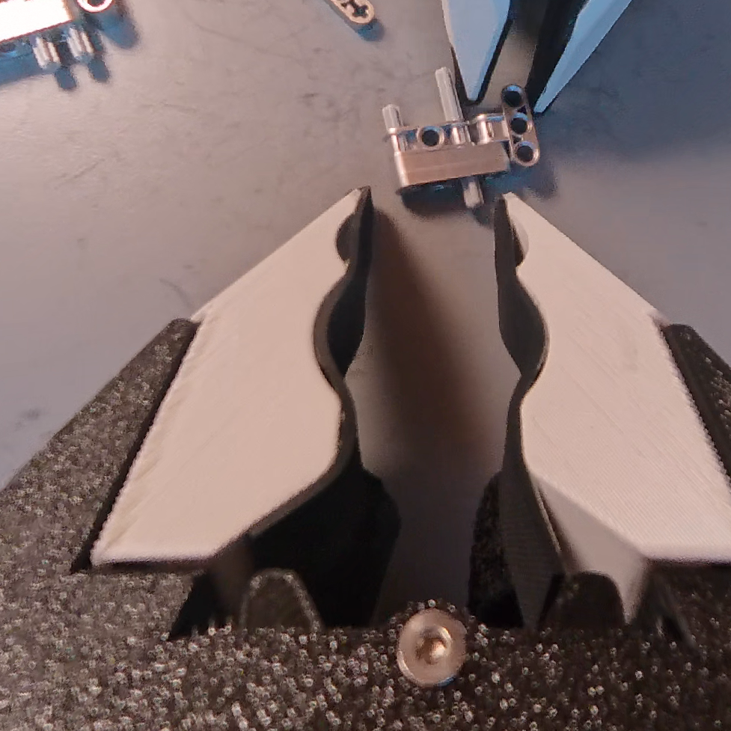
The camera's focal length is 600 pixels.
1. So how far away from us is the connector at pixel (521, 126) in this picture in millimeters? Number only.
149
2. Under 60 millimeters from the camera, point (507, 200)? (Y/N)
N
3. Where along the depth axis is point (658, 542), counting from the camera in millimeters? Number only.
65
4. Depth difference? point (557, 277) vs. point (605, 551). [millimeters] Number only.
34
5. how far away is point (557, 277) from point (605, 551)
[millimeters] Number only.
50
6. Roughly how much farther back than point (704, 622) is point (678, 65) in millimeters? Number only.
97
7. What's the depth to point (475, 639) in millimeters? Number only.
58
